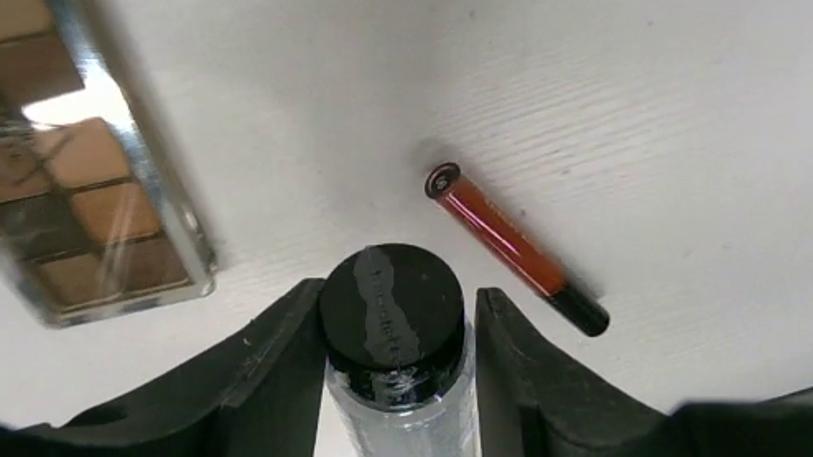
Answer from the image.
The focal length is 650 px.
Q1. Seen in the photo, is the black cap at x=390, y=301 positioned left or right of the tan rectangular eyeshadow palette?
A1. right

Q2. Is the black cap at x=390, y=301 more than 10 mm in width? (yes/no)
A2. yes

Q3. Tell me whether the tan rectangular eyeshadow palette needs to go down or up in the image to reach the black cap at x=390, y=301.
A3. down

